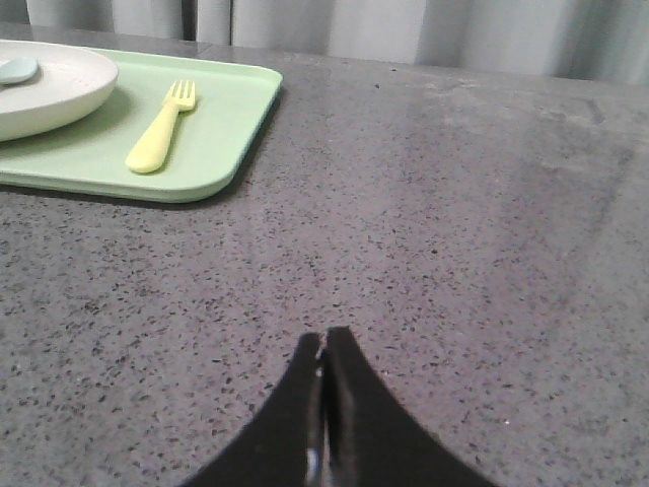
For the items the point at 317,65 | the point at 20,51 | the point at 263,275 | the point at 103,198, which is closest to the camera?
the point at 263,275

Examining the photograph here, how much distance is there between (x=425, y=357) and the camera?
201mm

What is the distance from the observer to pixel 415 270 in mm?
251

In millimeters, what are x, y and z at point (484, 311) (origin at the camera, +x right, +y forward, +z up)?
(74, 228, -37)

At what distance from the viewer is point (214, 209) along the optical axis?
0.29 metres

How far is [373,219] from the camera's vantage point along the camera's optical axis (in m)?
0.29

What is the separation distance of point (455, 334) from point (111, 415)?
0.14 meters

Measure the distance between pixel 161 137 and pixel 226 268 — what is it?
0.15 m

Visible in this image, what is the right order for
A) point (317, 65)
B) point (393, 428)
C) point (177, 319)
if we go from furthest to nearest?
point (317, 65)
point (177, 319)
point (393, 428)

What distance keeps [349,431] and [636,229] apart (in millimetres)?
297

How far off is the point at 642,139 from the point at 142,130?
421 millimetres

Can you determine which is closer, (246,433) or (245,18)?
(246,433)

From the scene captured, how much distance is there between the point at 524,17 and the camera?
1.959 feet

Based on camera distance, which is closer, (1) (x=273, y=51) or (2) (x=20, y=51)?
(2) (x=20, y=51)

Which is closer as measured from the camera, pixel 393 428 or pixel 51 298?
pixel 393 428

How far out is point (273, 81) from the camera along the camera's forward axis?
0.48m

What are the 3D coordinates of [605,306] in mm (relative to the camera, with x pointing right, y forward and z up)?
(134, 238, -35)

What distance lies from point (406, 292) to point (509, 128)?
271 millimetres

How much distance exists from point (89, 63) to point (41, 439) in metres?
0.37

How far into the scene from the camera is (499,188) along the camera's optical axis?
1.112 ft

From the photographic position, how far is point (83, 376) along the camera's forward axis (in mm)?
181

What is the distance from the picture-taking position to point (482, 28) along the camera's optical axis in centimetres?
61.1

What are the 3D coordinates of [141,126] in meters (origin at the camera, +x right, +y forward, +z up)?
(-0.135, 0.377, 0.079)
